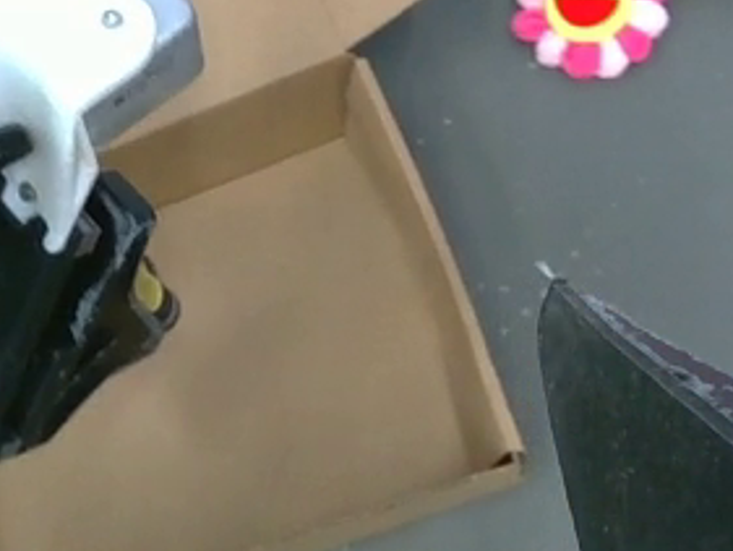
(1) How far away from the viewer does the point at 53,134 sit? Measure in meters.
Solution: 0.238 meters.
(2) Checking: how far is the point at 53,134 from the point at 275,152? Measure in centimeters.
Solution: 25.6 centimeters.
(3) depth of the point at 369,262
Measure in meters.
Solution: 0.476 meters.
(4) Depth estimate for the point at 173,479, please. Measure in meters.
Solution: 0.453 meters.
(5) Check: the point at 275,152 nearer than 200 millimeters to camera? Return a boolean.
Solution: False
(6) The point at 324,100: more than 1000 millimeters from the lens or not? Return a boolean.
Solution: False
